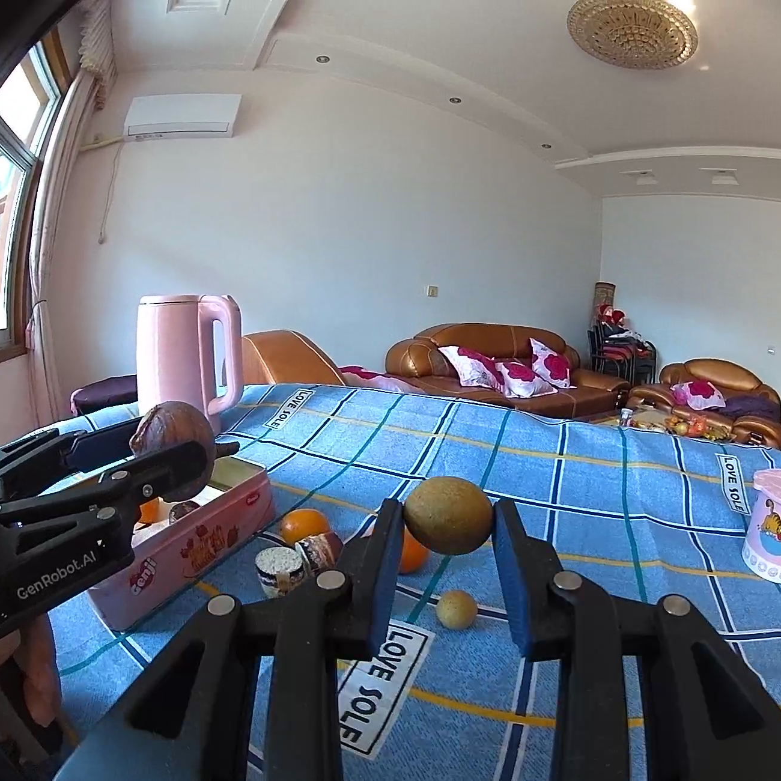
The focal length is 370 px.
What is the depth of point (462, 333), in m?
2.873
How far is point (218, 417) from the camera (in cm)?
48.7
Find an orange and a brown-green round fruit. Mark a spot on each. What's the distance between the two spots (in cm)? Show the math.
Orange: pixel (304, 526), depth ≈ 25.8 cm
Brown-green round fruit: pixel (448, 523), depth ≈ 10.9 cm
Difference across the image ≈ 12.0 cm
Depth difference = 25.8 - 10.9 = 14.9 cm
Distance = √(difference across the image² + depth difference²) = √(12.0² + 14.9²) = 19.1 cm
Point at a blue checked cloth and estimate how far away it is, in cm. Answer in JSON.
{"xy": [621, 481], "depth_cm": 37.6}
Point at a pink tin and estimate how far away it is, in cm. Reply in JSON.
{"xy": [200, 544], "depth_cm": 21.7}
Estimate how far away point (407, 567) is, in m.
0.247
